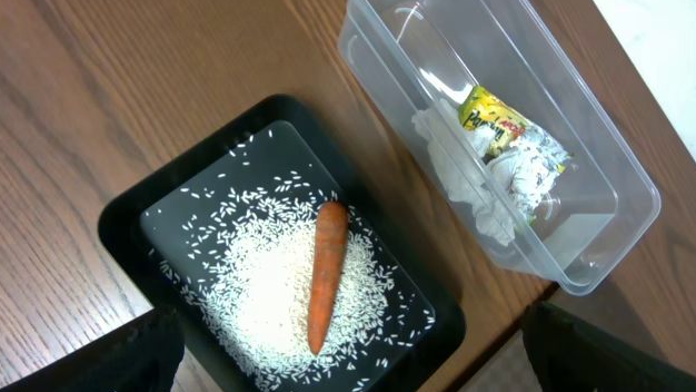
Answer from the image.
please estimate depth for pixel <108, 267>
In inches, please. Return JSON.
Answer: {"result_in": 11.5}
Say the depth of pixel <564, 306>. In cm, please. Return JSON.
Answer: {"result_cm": 39.0}
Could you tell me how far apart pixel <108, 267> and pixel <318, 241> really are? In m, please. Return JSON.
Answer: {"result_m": 0.172}
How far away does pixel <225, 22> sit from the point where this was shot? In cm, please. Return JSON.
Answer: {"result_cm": 33.7}
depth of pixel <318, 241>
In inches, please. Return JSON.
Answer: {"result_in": 12.3}
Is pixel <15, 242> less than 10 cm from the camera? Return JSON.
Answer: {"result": false}
